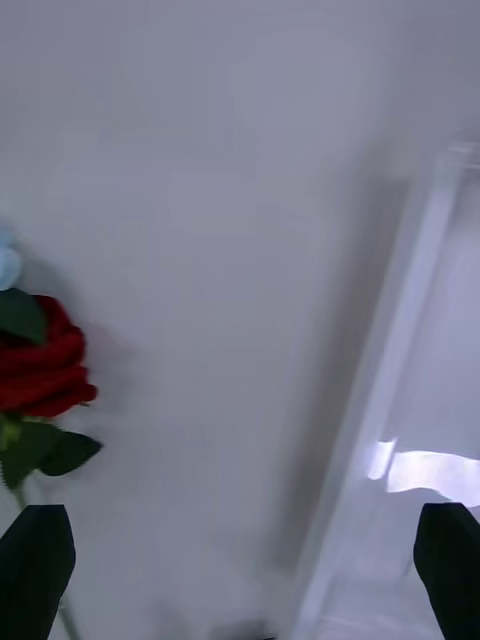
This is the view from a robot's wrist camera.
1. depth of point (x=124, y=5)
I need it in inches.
8.3 in
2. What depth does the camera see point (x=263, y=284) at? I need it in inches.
9.5 in
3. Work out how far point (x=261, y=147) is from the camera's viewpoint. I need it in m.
0.222 m
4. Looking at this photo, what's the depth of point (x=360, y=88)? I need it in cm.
21.0 cm
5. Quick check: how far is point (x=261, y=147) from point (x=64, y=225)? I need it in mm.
129 mm
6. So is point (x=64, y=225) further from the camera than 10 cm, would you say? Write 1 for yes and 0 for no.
1
